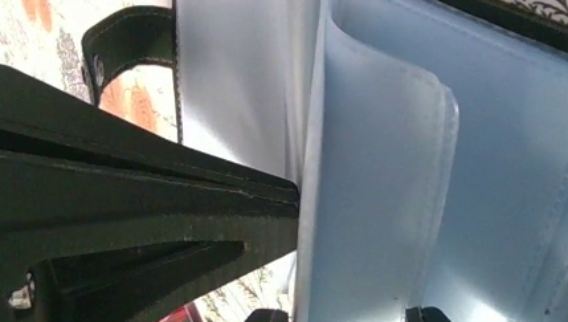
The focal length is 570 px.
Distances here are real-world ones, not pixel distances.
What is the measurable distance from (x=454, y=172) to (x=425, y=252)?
0.017m

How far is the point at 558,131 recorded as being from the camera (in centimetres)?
8.4

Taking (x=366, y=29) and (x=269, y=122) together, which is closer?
(x=366, y=29)

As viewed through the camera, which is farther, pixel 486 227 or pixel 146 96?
pixel 146 96

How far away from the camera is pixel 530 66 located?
0.279ft

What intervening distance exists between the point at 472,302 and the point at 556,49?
0.164 ft

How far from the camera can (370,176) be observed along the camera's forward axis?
0.358ft

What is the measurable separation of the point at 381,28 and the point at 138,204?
61mm

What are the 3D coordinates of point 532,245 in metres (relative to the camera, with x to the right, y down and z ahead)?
(0.042, 0.014, 0.092)

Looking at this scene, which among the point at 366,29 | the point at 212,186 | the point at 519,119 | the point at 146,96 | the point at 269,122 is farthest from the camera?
the point at 146,96

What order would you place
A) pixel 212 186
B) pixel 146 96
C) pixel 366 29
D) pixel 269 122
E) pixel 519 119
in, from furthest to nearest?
pixel 146 96, pixel 269 122, pixel 212 186, pixel 366 29, pixel 519 119

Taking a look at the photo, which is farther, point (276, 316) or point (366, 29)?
point (366, 29)

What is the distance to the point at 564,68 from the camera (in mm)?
80

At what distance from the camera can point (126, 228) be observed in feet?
0.392

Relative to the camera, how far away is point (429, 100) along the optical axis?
0.097m

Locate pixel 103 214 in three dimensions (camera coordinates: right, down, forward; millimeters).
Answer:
(-35, 10, 116)

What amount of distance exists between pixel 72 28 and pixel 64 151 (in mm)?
207

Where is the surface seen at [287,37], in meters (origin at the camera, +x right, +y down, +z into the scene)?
(0.001, -0.029, 0.134)

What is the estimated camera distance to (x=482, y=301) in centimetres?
10.4

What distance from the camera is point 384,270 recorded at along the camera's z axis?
11.4 centimetres

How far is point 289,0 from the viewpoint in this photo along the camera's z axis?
0.129 meters

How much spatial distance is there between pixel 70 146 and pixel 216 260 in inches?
1.75

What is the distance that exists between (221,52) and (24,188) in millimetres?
68
